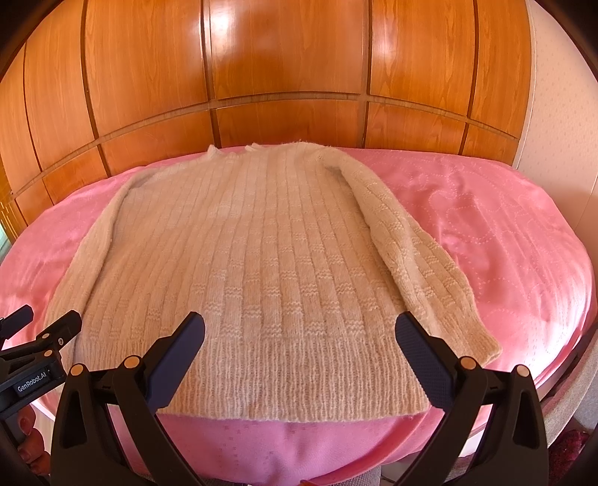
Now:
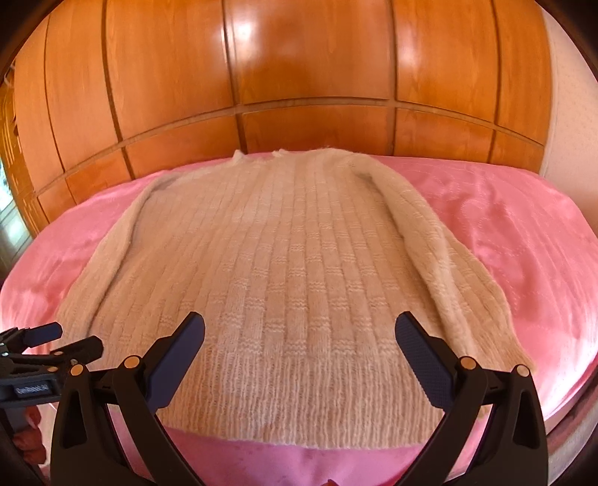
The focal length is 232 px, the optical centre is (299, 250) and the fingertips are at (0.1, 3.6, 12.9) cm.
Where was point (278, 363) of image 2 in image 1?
[257, 346]
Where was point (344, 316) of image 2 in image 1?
[315, 300]
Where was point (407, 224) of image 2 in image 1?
[373, 215]
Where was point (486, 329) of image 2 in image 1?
[450, 311]
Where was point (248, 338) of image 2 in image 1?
[229, 324]
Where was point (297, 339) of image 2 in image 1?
[273, 323]
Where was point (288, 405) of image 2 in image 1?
[269, 384]
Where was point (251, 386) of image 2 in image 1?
[234, 368]
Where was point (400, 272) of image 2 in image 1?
[366, 260]
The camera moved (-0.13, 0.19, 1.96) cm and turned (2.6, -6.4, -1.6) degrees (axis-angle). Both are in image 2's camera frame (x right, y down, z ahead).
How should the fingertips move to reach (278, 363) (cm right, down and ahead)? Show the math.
Match in image 1: (257, 346)
Lens distortion: small
With the camera's turn undone = (257, 346) rotated by (-2.6, 6.4, 1.6) degrees = (280, 356)
Shift in y = 356 - 363 = -7 px, too small to triangulate
Depth ≈ 15.7 cm
Right of the camera ≈ -1.5 cm
Down from the camera ≈ 8.4 cm
Offset = (right, down, depth) - fingertips = (-1.5, 8.4, 15.7) - (0.1, 3.6, 12.9) = (-1.6, 4.8, 2.8) cm
Would the fingertips close on that exact spot? no
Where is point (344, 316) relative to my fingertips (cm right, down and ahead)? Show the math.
Match in image 1: (315, 300)
Lens distortion: small
With the camera's turn undone = (315, 300) rotated by (-2.6, 6.4, 1.6) degrees = (340, 313)
Shift in x = 340 - 344 = -4 px, too small to triangulate
Depth ≈ 18.1 cm
Right of the camera ≈ 3.7 cm
Down from the camera ≈ 5.3 cm
Offset = (right, down, depth) - fingertips = (3.7, 5.3, 18.1) - (0.1, 3.6, 12.9) = (3.6, 1.7, 5.2) cm
Would the fingertips close on that exact spot? no
